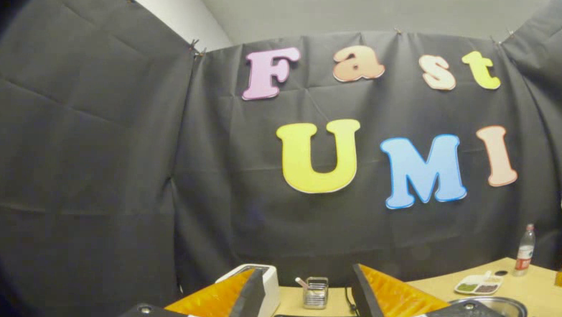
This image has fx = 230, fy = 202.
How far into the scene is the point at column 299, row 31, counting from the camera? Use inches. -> 97
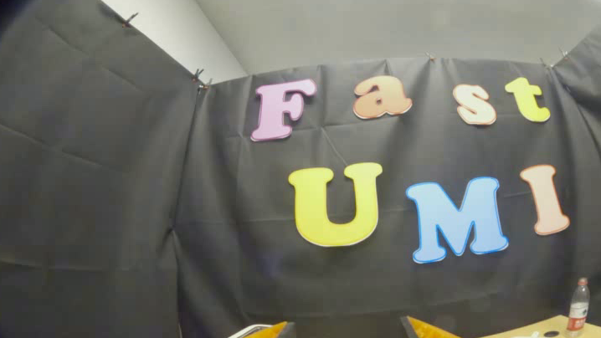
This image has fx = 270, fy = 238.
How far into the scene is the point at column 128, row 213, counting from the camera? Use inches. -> 33
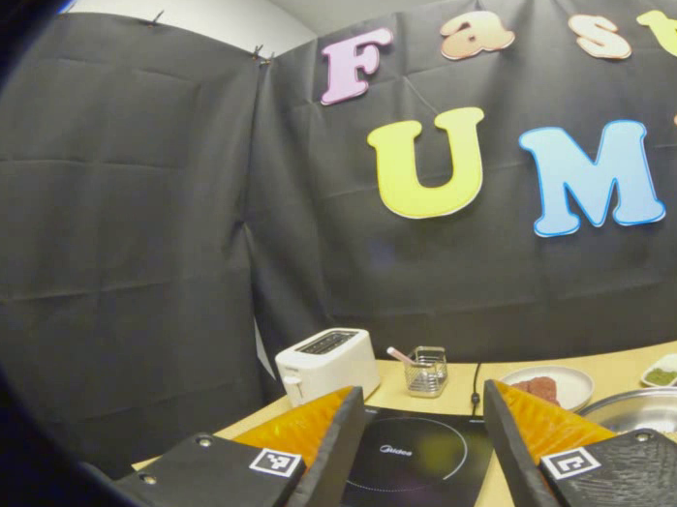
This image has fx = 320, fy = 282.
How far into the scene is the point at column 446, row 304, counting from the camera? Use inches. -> 32
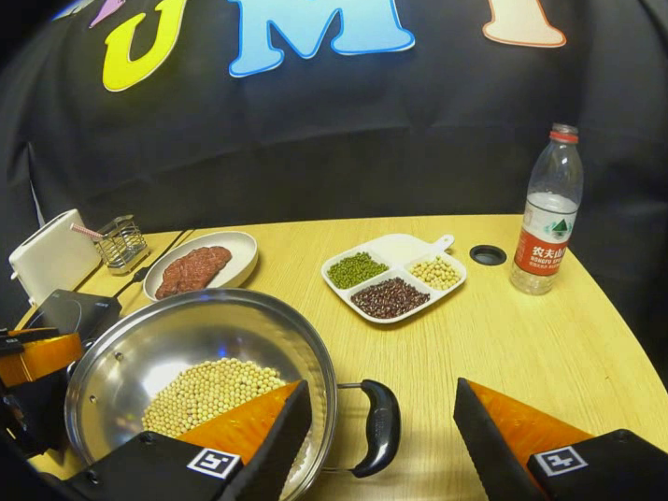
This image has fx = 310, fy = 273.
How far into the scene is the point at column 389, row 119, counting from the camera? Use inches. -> 19
